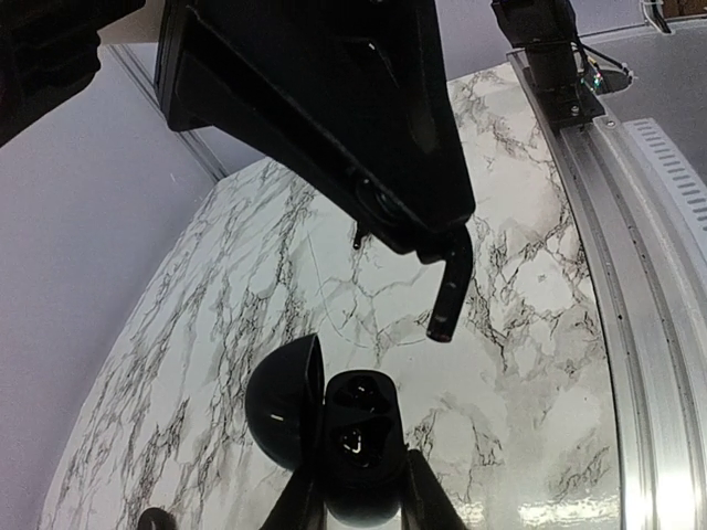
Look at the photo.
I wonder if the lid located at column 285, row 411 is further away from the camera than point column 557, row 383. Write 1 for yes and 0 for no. 0
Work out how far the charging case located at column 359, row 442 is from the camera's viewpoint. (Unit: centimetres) approximately 8.4cm
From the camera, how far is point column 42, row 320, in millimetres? approximately 476mm
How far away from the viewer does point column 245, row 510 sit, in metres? approximately 0.235m
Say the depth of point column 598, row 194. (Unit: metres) approximately 0.270m
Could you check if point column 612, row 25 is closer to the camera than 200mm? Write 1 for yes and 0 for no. 0
